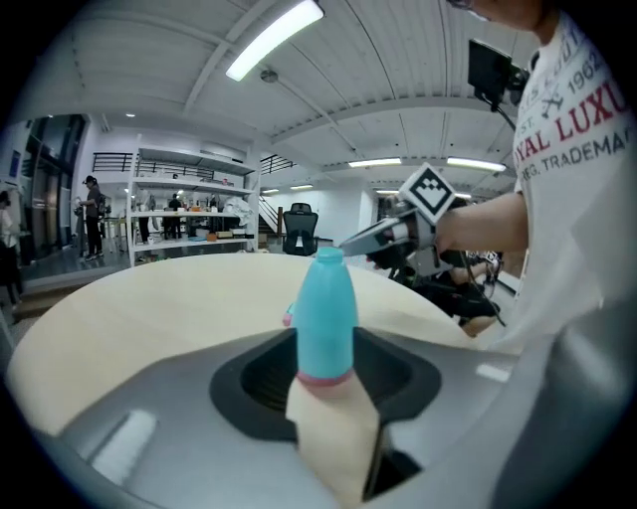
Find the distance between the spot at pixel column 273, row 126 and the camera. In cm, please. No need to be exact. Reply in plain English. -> The spot at pixel column 273, row 126 lies at roughly 236 cm from the camera.
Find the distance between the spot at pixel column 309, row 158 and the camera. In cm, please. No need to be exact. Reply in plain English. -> The camera is separated from the spot at pixel column 309, row 158 by 386 cm.
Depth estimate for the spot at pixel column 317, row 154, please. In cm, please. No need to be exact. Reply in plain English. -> The range from the camera to the spot at pixel column 317, row 154 is 359 cm.
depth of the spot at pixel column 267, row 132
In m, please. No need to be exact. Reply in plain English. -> From where the picture was taken, the spot at pixel column 267, row 132 is about 2.57 m away.
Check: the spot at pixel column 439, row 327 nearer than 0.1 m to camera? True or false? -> false
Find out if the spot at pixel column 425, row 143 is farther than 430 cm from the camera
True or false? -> false
